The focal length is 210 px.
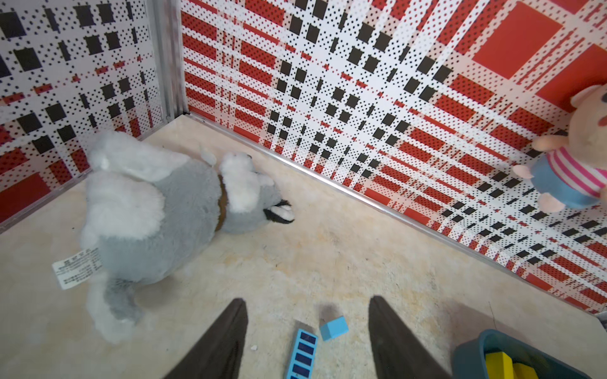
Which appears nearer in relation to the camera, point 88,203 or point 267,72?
point 88,203

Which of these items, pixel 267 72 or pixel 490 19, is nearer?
pixel 490 19

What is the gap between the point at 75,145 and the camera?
1.107 feet

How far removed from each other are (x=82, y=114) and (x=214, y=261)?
0.974 ft

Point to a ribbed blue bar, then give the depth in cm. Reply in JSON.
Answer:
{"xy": [302, 355], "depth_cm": 26.3}

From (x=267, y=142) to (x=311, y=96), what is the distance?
0.162 meters

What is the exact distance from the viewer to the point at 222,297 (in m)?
0.284

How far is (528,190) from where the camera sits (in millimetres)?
444

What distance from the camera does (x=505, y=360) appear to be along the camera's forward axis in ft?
1.051

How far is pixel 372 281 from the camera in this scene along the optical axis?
38.1cm

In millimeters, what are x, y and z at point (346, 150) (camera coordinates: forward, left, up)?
(496, -91, 80)

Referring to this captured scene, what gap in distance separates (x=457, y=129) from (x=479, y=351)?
337mm

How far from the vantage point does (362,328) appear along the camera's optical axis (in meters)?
0.323

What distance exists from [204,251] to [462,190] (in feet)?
1.770

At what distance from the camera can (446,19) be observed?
30.6cm

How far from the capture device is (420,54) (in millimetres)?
341

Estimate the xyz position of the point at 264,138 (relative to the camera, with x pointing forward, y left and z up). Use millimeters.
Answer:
(523, 103, 112)

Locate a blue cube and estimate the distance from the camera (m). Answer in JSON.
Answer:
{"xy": [333, 327], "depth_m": 0.282}

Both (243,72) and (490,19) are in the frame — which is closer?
(490,19)
